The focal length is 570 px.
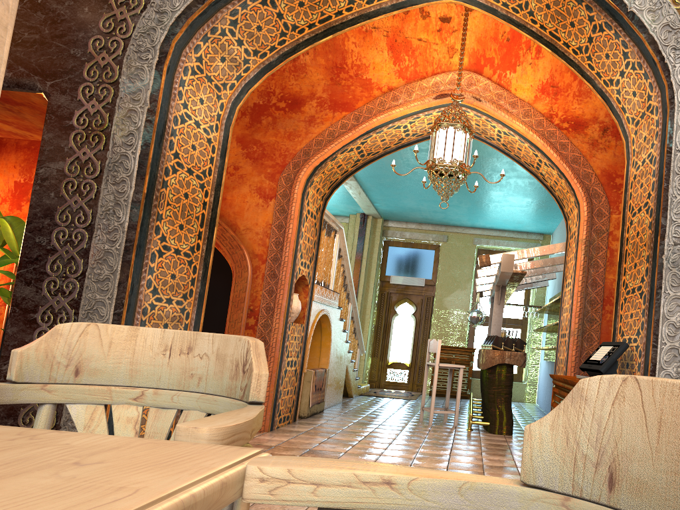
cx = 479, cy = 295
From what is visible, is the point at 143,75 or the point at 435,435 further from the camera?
the point at 435,435

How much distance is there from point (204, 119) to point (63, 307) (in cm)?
181

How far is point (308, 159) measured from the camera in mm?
7190

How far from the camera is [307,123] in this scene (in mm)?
7257

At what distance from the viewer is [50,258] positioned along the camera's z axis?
383 centimetres

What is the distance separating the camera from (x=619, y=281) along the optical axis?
16.0 ft

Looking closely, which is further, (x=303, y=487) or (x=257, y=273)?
(x=257, y=273)

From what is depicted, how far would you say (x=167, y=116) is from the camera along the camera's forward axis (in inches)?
161

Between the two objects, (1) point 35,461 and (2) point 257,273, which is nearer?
(1) point 35,461

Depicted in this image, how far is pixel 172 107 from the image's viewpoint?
4149 millimetres

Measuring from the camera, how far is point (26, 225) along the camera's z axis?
387cm

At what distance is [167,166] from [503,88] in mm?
4334

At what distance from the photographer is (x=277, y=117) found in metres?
7.26

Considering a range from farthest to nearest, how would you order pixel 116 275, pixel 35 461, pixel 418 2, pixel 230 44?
pixel 418 2
pixel 230 44
pixel 116 275
pixel 35 461

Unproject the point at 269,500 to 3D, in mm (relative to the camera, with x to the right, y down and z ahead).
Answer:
(-271, 273, 755)

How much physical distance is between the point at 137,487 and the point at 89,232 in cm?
402

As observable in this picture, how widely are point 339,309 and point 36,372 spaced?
852 cm

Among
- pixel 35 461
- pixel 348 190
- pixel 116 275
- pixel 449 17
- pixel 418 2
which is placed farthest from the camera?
pixel 348 190

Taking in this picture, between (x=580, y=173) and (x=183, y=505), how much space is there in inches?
276

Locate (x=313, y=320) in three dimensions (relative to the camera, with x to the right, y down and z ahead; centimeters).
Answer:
(-240, 37, 833)

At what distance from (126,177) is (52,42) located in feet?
3.99

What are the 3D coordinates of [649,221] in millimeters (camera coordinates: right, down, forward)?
(1268, -548, 4184)

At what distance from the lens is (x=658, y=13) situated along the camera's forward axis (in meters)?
3.93
